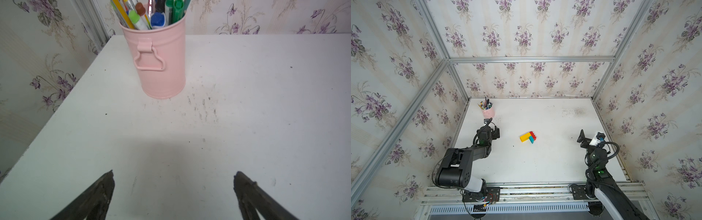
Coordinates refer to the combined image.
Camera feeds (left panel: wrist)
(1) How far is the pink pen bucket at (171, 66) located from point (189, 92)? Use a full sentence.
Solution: The actual distance between the pink pen bucket at (171, 66) and point (189, 92) is close to 2.8 in.
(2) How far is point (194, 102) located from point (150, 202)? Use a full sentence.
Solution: The actual distance between point (194, 102) and point (150, 202) is close to 6.1 in.
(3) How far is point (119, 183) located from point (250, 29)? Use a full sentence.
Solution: The actual distance between point (119, 183) and point (250, 29) is close to 18.8 in.
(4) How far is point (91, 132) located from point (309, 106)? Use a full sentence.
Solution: The actual distance between point (91, 132) and point (309, 106) is close to 14.4 in.
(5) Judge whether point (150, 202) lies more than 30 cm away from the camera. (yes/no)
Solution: no
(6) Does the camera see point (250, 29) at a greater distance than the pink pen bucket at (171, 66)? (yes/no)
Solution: yes
